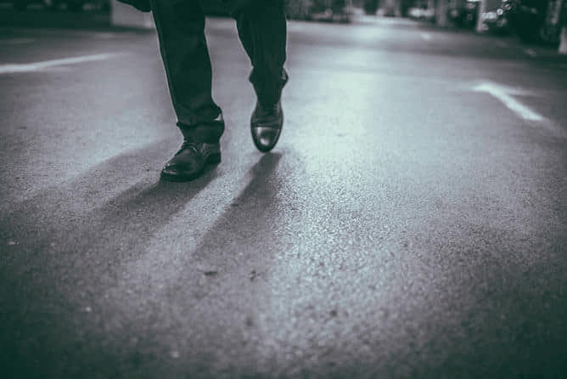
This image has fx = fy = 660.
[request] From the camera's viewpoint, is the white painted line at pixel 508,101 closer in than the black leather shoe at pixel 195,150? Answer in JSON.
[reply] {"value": false}
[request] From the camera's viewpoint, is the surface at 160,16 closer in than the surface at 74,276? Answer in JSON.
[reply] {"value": false}
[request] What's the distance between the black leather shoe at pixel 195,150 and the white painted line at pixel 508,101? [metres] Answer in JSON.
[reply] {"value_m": 2.1}
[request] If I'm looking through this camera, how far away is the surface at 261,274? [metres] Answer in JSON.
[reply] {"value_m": 1.8}
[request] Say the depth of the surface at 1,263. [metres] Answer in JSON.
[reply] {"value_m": 1.8}
